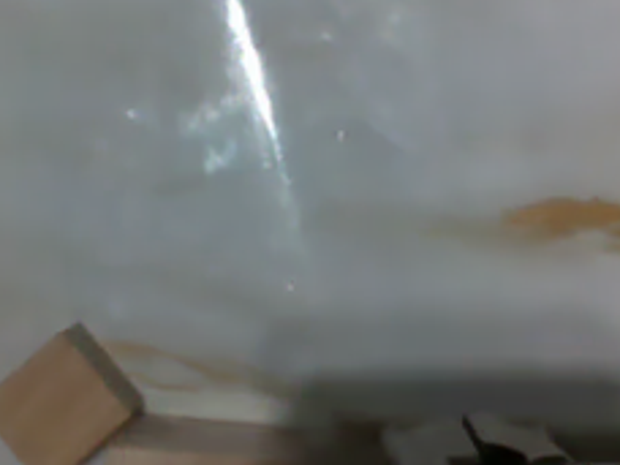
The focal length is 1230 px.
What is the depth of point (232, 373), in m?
0.35
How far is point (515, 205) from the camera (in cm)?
35.0
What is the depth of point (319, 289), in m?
0.35
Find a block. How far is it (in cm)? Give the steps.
Location: (61, 403)
Endpoints: (24, 362), (99, 448)
Size in pixels = sqrt((99 - 24)**2 + (448 - 362)**2) = 114 px
Real size ~ 3.0 cm
Depth = focal length * real size / size in pixels = 1230 * 3.0 / 114 = 32.4 cm
